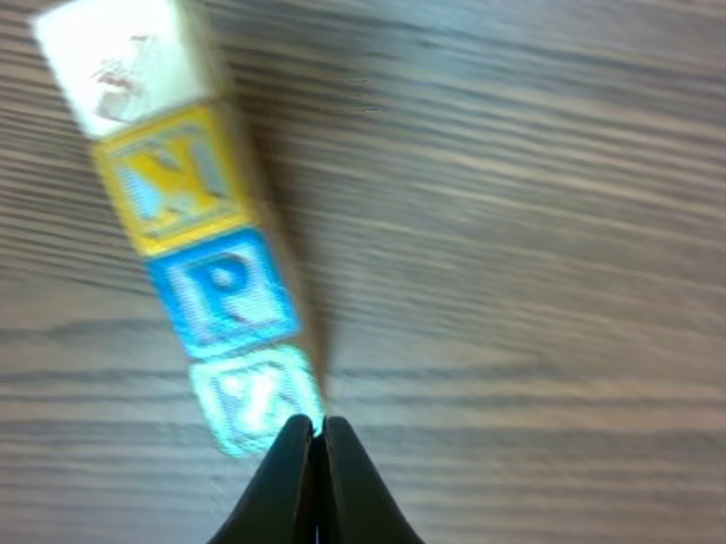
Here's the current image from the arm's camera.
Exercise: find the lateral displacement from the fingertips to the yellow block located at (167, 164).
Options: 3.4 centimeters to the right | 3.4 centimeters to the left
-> 3.4 centimeters to the left
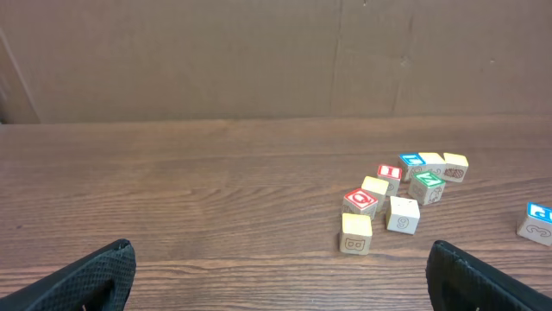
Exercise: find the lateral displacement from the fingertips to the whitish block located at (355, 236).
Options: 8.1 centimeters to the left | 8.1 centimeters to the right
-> 8.1 centimeters to the right
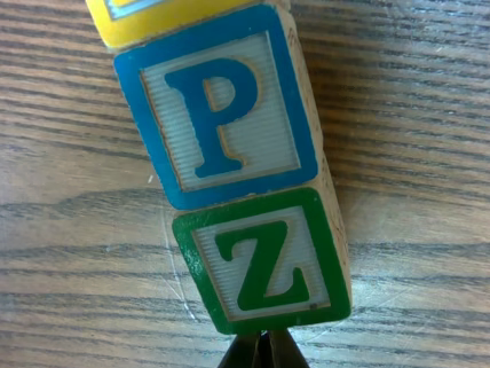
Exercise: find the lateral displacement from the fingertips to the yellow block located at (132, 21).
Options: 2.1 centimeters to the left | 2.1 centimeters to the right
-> 2.1 centimeters to the left
